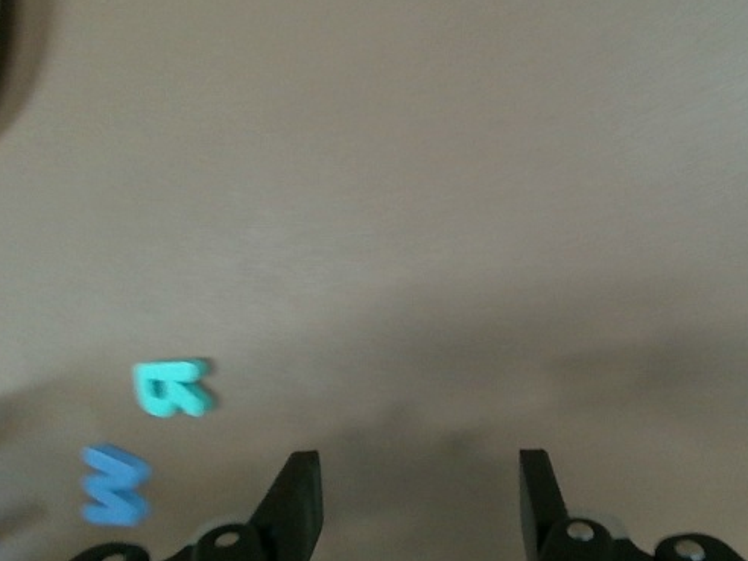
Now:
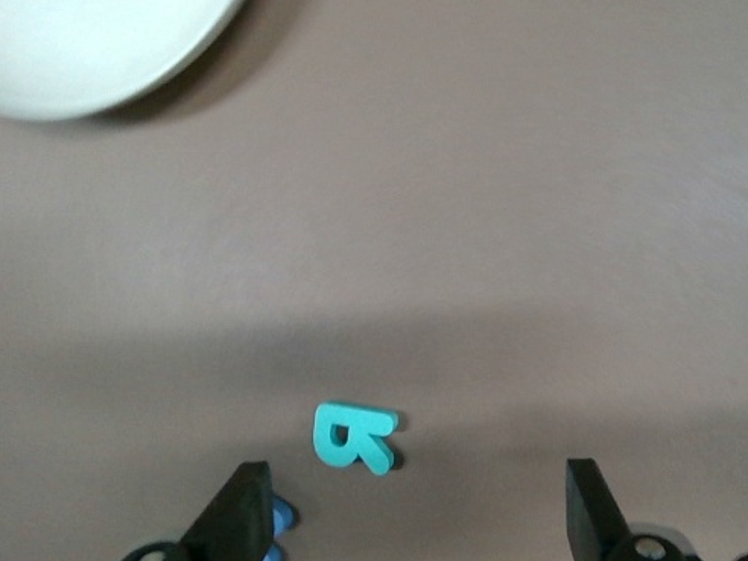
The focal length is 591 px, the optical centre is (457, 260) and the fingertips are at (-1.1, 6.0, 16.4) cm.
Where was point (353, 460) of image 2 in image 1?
[174, 408]
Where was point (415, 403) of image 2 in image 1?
[221, 349]
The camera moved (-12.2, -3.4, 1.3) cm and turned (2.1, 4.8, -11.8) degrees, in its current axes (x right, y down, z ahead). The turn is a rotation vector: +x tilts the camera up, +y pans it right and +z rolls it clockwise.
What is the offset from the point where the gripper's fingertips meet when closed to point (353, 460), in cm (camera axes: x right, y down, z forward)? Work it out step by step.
In image 1: (174, 408)
Lens distortion: small
Corrected for the turn = (174, 408) rotated by (-2.1, -4.8, 11.8) degrees = (79, 369)
Shift in x = 79 - 353 = -274 px
Pixels from centre = 79 - 457 = -378 px
Depth = (focal length × move right - pixels from centre × move ahead) / shift = (591 × (-12.2) - (-378) × 1.3) / (-274) = (-7210.2 - (-491.4)) / (-274) = -6718.8 / (-274) = 24.5 cm
Right of the camera = (x - centre x) × depth / focal length = (353 - 457) × 24.5 / 591 = -4.3 cm
Down from the camera = (y - centre y) × depth / focal length = (460 - 260) × 24.5 / 591 = 8.3 cm
Offset = (right, down, depth) - fingertips = (-4.3, 8.3, 24.5) - (-1.1, 6.0, 16.4) = (-3.2, 2.3, 8.1) cm
Would the fingertips close on that exact spot? no
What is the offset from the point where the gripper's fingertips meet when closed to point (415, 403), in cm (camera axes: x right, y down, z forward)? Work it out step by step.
In image 1: (221, 349)
Lens distortion: small
Corrected for the turn = (221, 349) rotated by (-2.1, -4.8, 11.8) degrees = (144, 317)
Shift in x = 144 - 415 = -271 px
Pixels from centre = 144 - 457 = -313 px
Depth = (focal length × move right - pixels from centre × move ahead) / shift = (591 × (-12.2) - (-313) × 1.3) / (-271) = (-7210.2 - (-406.9)) / (-271) = -6803.3 / (-271) = 25.1 cm
Right of the camera = (x - centre x) × depth / focal length = (415 - 457) × 25.1 / 591 = -1.8 cm
Down from the camera = (y - centre y) × depth / focal length = (403 - 260) × 25.1 / 591 = 6.1 cm
Offset = (right, down, depth) - fingertips = (-1.8, 6.1, 25.1) - (-1.1, 6.0, 16.4) = (-0.7, 0.1, 8.7) cm
Would the fingertips close on that exact spot? no
